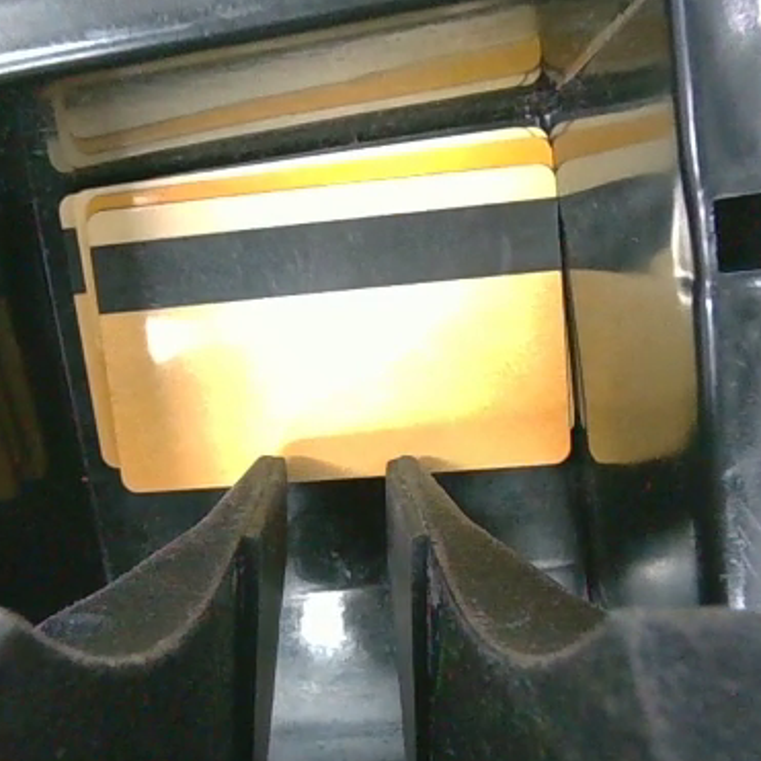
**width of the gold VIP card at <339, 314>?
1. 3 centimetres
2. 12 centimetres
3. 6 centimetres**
3

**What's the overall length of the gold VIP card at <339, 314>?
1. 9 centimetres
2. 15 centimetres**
1

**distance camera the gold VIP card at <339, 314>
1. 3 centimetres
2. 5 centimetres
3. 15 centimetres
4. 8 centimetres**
3

